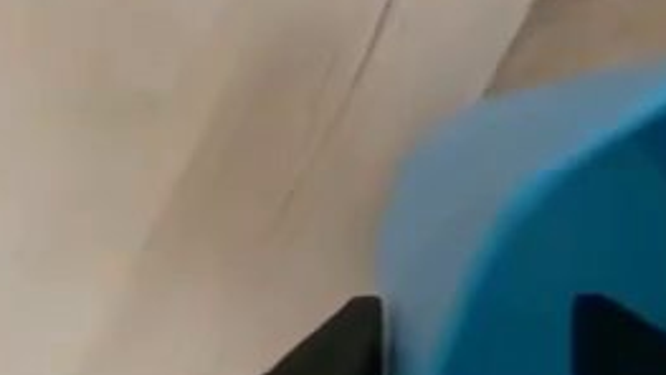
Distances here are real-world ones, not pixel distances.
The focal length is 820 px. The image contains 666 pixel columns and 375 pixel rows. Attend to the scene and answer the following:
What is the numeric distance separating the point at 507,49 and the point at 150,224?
0.083 m

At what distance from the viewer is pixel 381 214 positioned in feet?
0.583

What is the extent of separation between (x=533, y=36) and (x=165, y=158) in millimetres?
81

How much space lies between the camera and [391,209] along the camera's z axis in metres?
0.174

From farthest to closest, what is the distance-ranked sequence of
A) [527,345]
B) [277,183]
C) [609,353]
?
[277,183], [527,345], [609,353]

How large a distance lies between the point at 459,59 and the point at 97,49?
7.3 cm

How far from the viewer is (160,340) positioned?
0.586 feet

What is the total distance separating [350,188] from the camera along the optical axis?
0.176 metres

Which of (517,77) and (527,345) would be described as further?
(517,77)

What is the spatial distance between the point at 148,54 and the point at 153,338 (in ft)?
0.193

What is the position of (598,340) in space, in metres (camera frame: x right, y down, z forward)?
(0.031, 0.018, 0.093)

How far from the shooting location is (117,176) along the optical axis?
0.566 feet

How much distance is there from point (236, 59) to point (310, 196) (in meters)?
0.032

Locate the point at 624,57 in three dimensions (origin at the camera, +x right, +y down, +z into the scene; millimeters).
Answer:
(64, -29, 176)

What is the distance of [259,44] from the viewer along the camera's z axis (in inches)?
6.71

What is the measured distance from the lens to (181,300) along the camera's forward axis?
177 mm

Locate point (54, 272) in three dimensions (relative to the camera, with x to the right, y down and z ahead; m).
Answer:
(-0.056, 0.017, 0.174)

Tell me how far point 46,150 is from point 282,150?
4.7 centimetres

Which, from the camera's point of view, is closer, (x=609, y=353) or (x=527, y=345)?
(x=609, y=353)

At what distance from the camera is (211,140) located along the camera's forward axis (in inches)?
6.80

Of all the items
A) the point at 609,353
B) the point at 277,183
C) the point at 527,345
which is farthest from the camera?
the point at 277,183

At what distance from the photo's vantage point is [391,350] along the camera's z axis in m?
0.097
